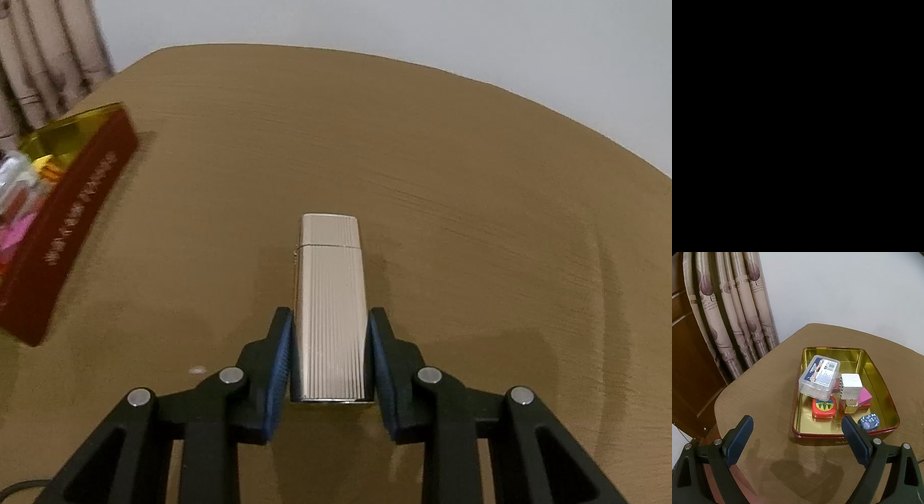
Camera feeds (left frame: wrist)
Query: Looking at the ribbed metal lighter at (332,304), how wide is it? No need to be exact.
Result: 3 cm
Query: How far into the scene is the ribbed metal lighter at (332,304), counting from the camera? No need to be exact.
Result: 11 cm
